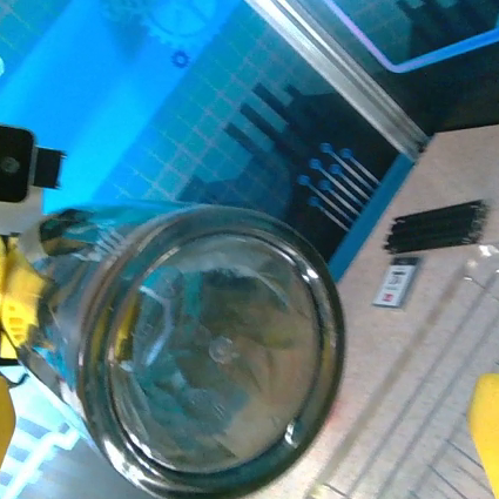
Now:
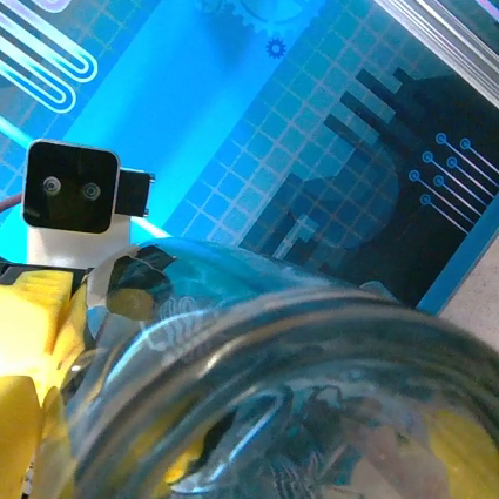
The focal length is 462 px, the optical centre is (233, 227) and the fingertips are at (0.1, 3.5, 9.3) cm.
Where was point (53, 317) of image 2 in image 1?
[1, 264]
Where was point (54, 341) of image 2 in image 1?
[6, 281]
